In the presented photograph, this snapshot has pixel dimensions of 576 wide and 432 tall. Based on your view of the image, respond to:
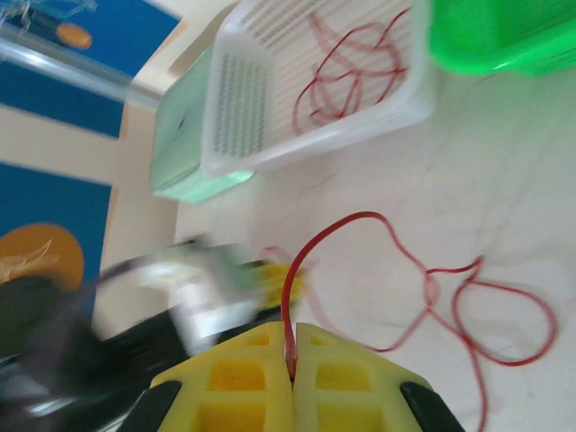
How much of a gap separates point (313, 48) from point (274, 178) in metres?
0.20

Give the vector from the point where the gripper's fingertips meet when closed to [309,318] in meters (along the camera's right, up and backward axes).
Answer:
(0.028, -0.097, -0.358)

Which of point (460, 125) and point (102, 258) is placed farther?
point (102, 258)

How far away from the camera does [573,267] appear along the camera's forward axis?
263mm

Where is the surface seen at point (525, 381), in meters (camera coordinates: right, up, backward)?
(0.186, -0.129, -0.273)

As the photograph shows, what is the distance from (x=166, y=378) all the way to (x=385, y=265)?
1.128 ft

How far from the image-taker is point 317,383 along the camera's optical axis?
0.223ft

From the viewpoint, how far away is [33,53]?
0.69 metres

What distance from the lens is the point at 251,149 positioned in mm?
557

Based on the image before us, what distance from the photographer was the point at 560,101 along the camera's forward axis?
0.29 metres

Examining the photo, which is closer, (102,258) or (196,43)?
(196,43)

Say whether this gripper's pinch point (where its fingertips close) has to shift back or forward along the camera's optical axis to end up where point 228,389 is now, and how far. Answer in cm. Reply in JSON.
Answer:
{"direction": "back", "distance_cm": 2.1}

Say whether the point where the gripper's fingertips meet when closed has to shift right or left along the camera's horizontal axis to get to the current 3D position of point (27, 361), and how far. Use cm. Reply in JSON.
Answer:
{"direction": "left", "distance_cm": 13.2}

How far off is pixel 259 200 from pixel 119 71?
49.2 cm

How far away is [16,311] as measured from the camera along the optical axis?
0.19 m

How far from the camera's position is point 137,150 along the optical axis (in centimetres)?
83.3

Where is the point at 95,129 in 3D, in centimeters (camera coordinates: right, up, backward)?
(-42.2, 19.3, -77.8)

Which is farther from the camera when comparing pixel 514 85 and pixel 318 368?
pixel 514 85

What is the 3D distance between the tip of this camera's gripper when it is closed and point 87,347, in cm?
16.2

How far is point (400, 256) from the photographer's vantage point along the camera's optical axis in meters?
0.37

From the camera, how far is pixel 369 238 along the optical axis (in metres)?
0.41

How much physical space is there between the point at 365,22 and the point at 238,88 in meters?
0.21

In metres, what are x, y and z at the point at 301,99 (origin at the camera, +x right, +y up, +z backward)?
(0.022, 0.175, -0.529)

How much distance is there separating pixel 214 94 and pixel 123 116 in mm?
393

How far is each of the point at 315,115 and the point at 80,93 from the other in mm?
573

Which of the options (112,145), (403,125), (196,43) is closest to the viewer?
(403,125)

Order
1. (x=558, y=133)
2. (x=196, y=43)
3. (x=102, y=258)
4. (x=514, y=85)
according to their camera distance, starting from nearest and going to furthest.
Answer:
(x=558, y=133)
(x=514, y=85)
(x=196, y=43)
(x=102, y=258)
